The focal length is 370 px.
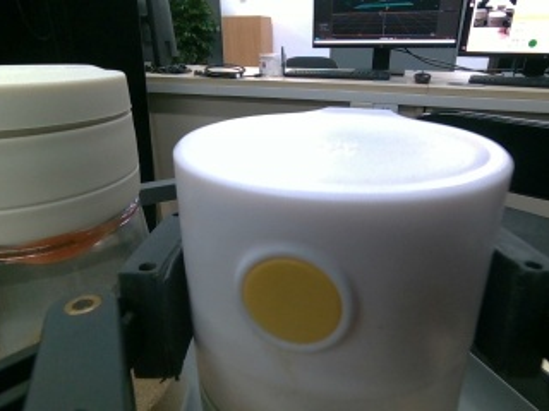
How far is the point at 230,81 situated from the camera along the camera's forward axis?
1.46 metres

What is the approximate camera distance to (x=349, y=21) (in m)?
1.58

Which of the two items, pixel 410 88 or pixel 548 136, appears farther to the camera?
pixel 410 88

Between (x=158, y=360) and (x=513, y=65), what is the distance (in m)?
1.79

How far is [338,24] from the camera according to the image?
1598 millimetres

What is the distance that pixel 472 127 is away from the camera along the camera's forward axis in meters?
0.79

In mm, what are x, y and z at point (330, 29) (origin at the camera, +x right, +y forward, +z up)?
(245, 1619, 768)

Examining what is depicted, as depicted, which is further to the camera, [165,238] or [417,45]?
[417,45]

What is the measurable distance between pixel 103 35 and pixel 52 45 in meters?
0.18

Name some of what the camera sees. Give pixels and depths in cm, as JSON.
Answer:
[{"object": "white-lidded jar", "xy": [340, 257], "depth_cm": 5.7}]

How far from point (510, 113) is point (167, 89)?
50.20 inches

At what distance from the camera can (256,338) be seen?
0.222ft

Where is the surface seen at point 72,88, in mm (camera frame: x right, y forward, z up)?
(-63, 118, 37)

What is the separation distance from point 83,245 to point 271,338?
9.4cm

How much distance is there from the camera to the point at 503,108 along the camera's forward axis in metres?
1.21

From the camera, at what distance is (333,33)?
5.313 ft

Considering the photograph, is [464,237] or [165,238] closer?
[464,237]

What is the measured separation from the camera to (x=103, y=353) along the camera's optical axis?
0.192 ft
